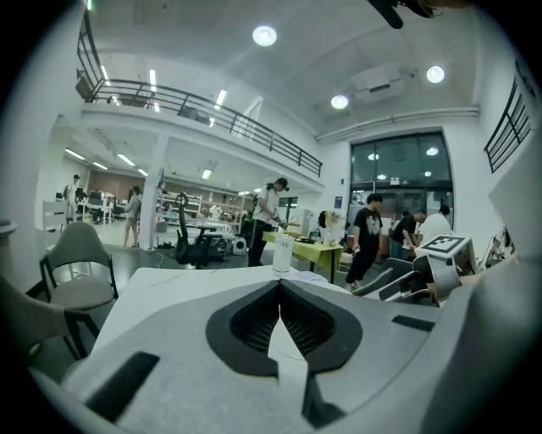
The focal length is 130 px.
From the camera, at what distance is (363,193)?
4.257 meters

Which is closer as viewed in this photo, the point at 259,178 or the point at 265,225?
the point at 265,225

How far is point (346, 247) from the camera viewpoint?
4.183m

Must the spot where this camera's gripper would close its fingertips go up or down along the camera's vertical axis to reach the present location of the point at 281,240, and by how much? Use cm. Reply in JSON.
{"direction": "down", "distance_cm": 5.1}

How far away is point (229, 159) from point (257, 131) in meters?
1.309

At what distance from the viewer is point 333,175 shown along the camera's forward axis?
505.6cm

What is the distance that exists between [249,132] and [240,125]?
0.425 m

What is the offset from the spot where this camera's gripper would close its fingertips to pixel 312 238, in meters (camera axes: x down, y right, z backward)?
(0.260, 0.541, -1.709)

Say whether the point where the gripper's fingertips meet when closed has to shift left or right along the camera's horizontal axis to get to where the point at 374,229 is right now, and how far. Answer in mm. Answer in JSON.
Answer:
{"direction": "right", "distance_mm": 1675}

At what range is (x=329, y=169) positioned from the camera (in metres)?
5.186

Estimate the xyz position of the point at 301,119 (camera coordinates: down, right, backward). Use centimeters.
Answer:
(-399.4, 107.8, -441.2)

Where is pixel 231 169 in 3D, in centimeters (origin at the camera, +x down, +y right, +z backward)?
(-161.5, -146.2, -410.6)

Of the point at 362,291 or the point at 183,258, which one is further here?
the point at 183,258

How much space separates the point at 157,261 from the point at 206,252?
4.565 feet

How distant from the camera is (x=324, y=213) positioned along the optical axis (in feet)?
15.926

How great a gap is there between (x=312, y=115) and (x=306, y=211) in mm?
4287

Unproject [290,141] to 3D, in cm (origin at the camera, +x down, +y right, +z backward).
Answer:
(-284.4, 61.1, -435.8)

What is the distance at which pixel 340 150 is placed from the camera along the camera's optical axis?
481.3 cm

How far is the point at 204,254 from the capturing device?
135.0cm

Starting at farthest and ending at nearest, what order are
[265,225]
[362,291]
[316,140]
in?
[316,140] → [265,225] → [362,291]

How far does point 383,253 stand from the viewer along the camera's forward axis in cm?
357.6

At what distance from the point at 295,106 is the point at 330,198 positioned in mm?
4015

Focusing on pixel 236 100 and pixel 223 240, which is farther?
pixel 236 100

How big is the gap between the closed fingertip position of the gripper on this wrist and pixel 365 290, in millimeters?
600

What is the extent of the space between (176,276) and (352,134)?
20.730 ft

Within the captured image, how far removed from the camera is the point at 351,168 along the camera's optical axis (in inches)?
183.76

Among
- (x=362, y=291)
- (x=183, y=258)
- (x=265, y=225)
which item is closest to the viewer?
(x=362, y=291)
